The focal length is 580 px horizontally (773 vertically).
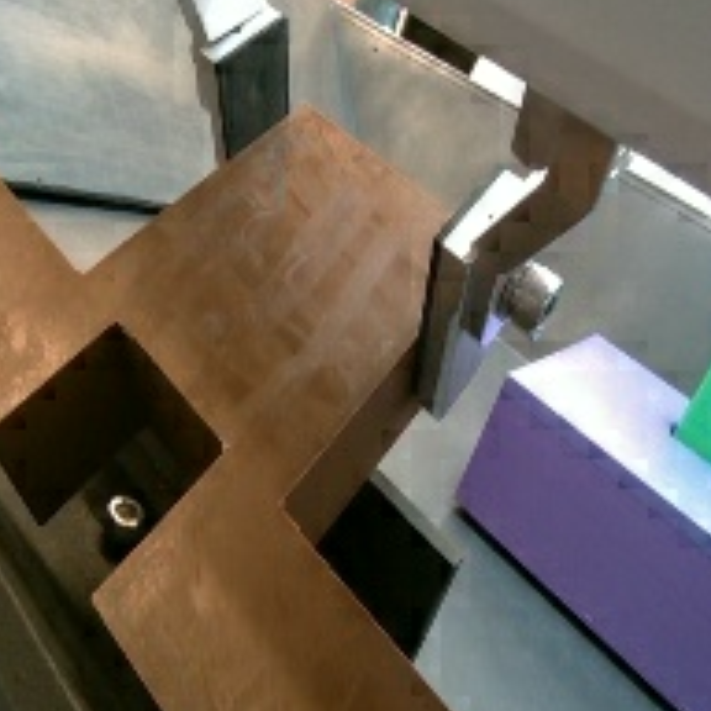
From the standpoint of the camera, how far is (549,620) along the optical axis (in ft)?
0.77

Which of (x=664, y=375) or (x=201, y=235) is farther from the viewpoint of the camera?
(x=664, y=375)

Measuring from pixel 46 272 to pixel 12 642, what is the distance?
0.07 meters

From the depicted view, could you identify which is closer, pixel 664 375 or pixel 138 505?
pixel 138 505

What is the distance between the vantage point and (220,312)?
12.3 centimetres

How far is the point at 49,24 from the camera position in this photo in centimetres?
32.4

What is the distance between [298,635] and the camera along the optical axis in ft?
0.30

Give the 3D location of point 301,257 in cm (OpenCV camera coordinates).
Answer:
(-1.2, -1.7, 13.3)

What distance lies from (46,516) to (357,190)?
94mm

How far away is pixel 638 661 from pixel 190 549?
19.9 cm

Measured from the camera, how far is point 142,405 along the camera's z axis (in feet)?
0.43

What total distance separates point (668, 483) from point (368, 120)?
457 millimetres

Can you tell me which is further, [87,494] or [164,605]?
[87,494]

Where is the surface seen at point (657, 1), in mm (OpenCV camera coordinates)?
(30, -27, 62)

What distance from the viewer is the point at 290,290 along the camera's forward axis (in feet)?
0.42

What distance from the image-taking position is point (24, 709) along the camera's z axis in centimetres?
7.6

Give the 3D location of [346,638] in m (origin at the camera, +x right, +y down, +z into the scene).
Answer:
(-0.002, 0.034, 0.091)

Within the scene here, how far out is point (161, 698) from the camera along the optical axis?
0.273ft

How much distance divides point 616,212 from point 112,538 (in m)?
0.49

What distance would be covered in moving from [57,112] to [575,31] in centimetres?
31.9

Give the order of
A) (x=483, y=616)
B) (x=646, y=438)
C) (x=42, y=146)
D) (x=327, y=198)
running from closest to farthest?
(x=327, y=198)
(x=483, y=616)
(x=646, y=438)
(x=42, y=146)

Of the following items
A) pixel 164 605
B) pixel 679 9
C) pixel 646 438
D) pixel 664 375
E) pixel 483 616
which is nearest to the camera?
pixel 679 9

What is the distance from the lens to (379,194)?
0.484 ft
